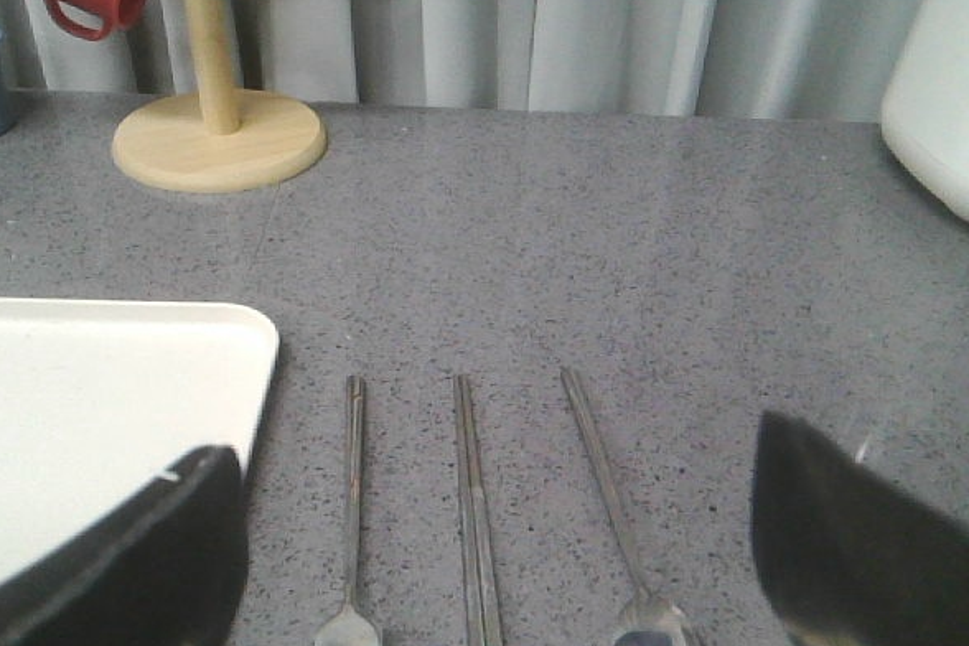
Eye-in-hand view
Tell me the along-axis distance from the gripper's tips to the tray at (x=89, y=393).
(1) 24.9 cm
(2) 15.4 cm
(1)
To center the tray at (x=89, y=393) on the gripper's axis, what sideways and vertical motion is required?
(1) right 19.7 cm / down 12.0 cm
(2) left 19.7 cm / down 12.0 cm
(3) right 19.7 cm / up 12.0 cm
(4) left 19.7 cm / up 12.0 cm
(2)
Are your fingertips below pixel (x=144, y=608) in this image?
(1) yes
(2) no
(2)
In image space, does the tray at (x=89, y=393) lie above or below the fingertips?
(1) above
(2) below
(1)
